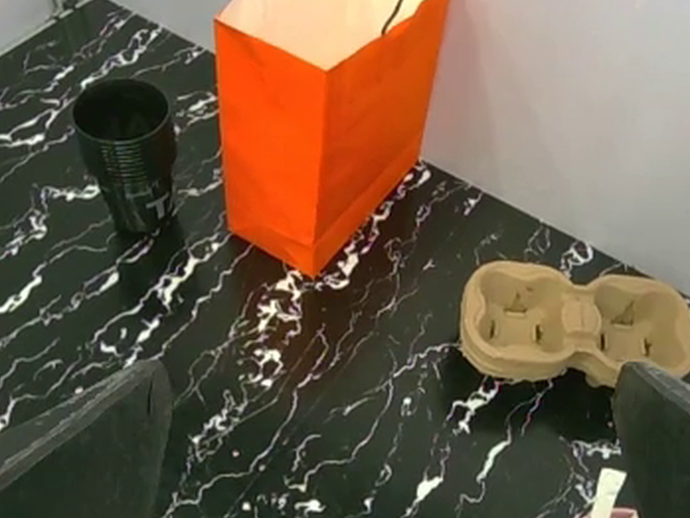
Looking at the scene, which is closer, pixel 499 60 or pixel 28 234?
pixel 499 60

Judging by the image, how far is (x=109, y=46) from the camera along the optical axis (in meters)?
1.009

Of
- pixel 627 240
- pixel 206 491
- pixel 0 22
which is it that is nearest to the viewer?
pixel 206 491

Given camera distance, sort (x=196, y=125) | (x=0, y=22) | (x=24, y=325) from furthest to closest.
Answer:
(x=0, y=22), (x=196, y=125), (x=24, y=325)

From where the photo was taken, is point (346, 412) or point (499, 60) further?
point (499, 60)

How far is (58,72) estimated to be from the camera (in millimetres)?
973

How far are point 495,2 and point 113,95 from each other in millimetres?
374

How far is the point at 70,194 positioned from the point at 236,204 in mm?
196

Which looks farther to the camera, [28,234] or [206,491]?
[28,234]

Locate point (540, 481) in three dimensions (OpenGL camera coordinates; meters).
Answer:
(0.175, -0.199, -0.678)

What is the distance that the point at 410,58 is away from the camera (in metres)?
0.715

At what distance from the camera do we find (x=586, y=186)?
0.801 meters

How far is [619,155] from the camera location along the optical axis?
0.750 m

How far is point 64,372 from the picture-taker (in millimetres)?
722

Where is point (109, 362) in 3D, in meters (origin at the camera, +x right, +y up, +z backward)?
(-0.217, -0.097, -0.732)

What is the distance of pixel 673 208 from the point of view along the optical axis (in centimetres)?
75.5

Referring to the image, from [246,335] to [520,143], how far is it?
1.143ft

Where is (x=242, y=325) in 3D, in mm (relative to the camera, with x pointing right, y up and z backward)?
(-99, -65, -764)

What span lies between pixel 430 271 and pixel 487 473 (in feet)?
0.743

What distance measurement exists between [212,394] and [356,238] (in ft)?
0.762

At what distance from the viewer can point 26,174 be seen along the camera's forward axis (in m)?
0.867

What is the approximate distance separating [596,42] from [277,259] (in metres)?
0.377

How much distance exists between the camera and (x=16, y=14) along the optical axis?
105.0 centimetres
